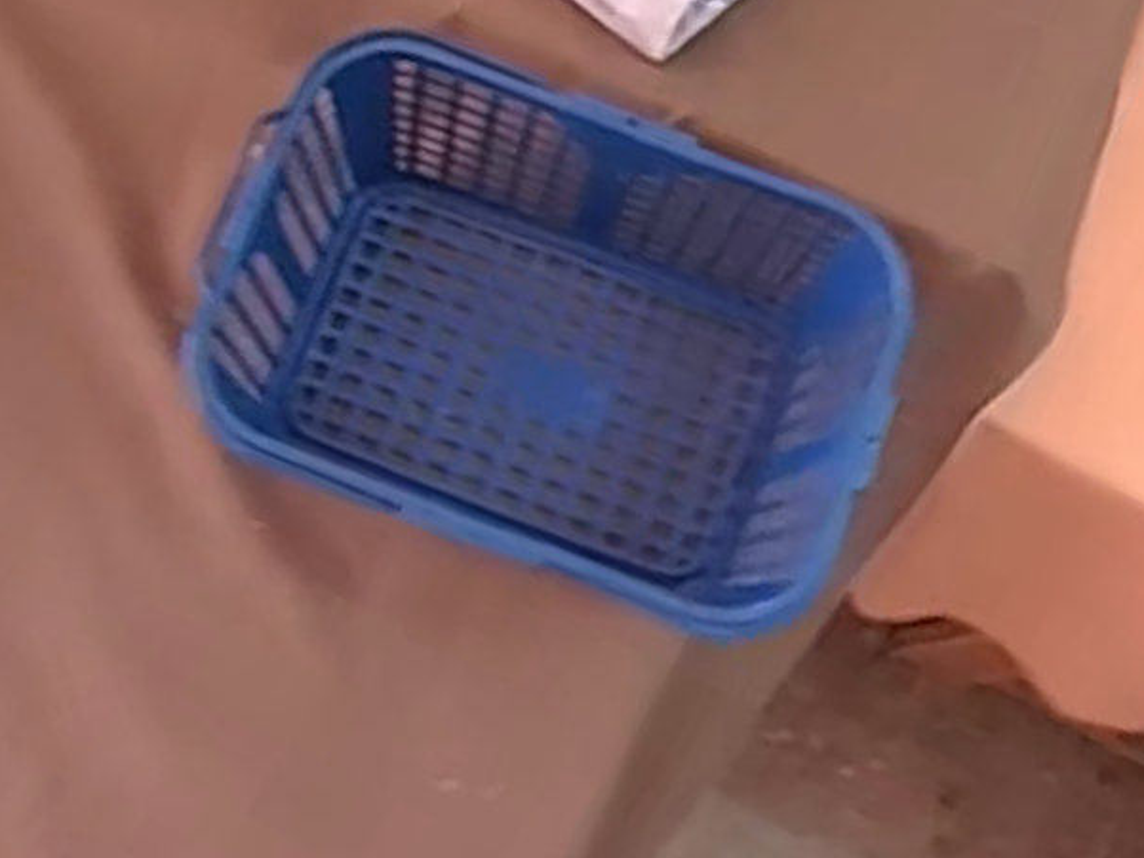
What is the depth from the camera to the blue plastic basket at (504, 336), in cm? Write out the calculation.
Edges: (225, 196), (882, 457)
True size across the line of sight ≈ 37.8 cm
Apparent size = √((882 - 225)² + (457 - 196)²) = 707 px
Focal length ≈ 1520 px
Distance = focal length · true size / apparent size = 1520 · 37.8 / 707 = 81.3 cm
